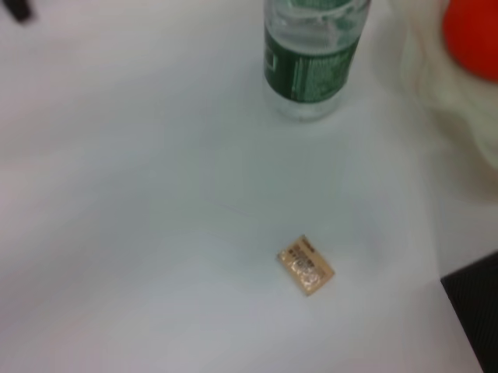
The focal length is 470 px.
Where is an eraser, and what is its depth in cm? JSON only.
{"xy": [305, 265], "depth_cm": 29.3}
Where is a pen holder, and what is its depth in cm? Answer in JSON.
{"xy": [476, 311], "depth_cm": 26.8}
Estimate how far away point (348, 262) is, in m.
0.31
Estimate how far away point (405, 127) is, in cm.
34.2
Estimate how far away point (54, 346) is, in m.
0.29
